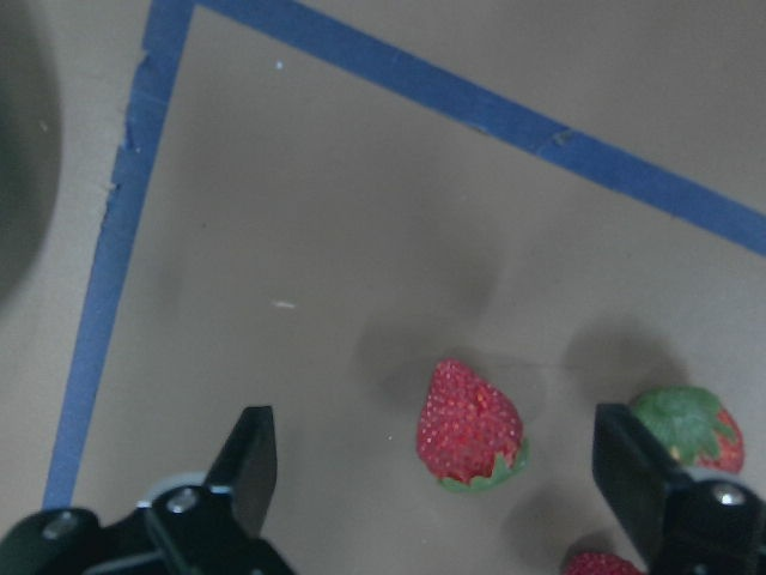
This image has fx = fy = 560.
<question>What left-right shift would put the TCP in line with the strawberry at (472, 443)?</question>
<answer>It's 1.0 centimeters right.</answer>
